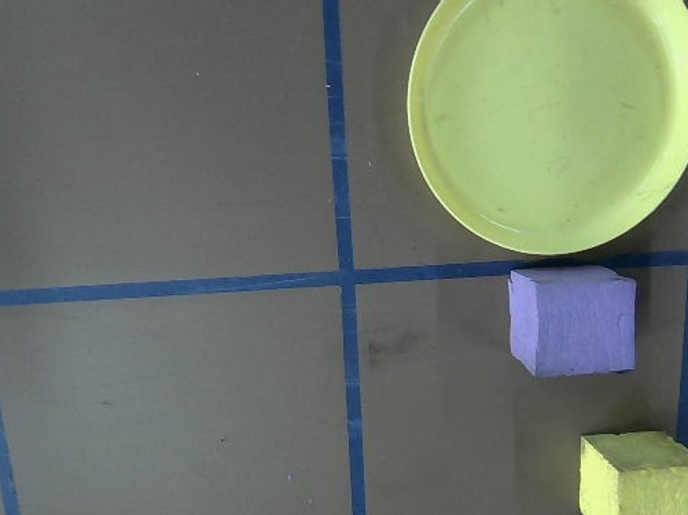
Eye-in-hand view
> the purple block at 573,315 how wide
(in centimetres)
~7.6 cm.
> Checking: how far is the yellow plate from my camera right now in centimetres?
~40.5 cm.
